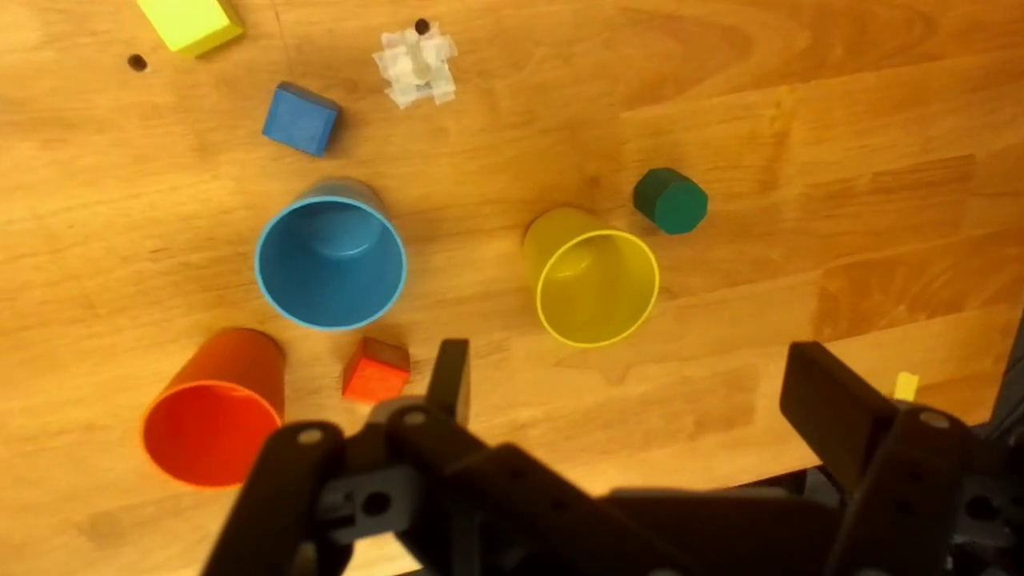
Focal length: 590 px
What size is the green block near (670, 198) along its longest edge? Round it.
2 inches.
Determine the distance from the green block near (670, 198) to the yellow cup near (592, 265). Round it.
About 3 inches.
